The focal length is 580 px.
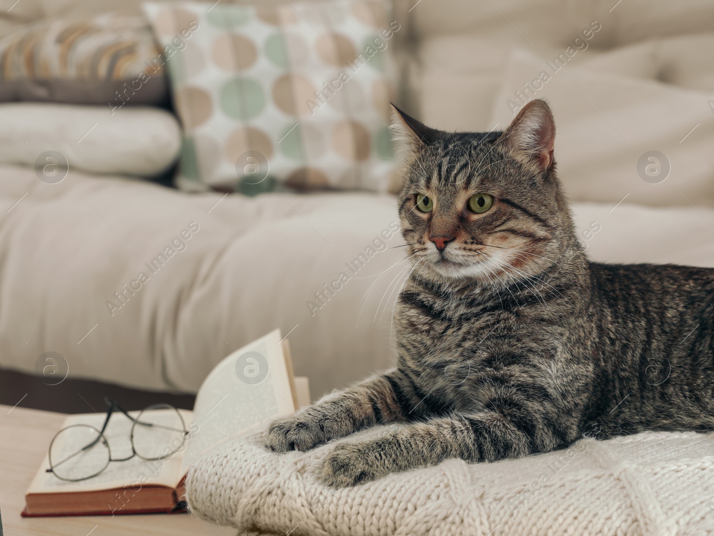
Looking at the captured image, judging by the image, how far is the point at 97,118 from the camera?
5.19ft

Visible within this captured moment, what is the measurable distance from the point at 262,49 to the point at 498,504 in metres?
1.42

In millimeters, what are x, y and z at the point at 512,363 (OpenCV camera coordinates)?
(188, 116, 702)

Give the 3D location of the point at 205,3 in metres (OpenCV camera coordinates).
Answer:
(-0.46, -0.80, 1.75)

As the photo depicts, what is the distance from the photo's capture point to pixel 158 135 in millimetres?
1559

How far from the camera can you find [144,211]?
137 centimetres

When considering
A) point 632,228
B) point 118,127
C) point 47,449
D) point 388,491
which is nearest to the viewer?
point 388,491

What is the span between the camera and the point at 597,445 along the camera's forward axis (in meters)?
0.65

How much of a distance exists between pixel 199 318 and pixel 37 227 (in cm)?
48

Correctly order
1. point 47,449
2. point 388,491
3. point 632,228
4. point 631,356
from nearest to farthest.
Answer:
1. point 388,491
2. point 631,356
3. point 47,449
4. point 632,228

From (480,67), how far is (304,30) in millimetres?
525

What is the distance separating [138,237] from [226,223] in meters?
0.21

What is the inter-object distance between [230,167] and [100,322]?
22.9 inches

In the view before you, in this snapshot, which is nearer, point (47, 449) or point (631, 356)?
point (631, 356)

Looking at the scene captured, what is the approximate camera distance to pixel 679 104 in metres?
1.33

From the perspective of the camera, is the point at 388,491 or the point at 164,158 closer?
the point at 388,491

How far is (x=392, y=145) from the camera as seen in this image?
5.46 ft

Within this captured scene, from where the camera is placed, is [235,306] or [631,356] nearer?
[631,356]

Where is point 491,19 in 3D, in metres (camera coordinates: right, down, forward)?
(0.40, -0.73, 1.71)

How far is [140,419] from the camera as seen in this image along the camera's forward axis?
3.18ft

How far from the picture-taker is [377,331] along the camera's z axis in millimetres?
1162

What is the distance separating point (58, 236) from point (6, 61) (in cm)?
71

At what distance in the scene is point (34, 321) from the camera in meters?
1.30
